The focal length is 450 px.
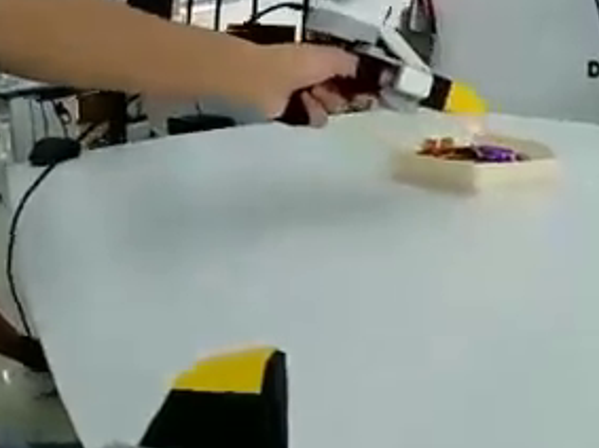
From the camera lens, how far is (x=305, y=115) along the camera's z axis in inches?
15.10

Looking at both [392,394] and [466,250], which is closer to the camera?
[392,394]

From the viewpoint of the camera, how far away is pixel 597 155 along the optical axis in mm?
591

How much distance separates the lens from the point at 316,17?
0.344 meters

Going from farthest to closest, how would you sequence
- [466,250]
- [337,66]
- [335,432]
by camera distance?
[337,66], [466,250], [335,432]

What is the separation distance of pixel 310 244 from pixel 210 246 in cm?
7.6

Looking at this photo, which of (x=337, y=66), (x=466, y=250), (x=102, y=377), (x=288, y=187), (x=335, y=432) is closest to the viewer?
(x=335, y=432)

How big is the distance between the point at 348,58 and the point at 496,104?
255.5 cm

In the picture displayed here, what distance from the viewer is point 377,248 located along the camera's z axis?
1.040ft

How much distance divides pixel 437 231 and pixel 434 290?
0.098 metres

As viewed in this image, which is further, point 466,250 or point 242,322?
point 466,250

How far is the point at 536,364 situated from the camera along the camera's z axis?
175mm

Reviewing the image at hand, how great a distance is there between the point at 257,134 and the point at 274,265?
1.859ft

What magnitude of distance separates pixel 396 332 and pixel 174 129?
8.355ft

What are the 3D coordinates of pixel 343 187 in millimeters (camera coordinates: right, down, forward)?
(48, -40, 476)

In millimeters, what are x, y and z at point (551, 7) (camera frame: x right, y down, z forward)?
(1462, -1321, 2140)

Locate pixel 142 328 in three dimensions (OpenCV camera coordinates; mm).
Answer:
(-89, 57, 230)

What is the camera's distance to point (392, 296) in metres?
0.252

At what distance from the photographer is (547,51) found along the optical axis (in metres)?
2.257

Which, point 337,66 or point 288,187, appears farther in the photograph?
point 288,187

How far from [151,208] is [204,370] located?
1.120ft

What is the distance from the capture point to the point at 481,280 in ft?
0.847

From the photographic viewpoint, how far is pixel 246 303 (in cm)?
25.6
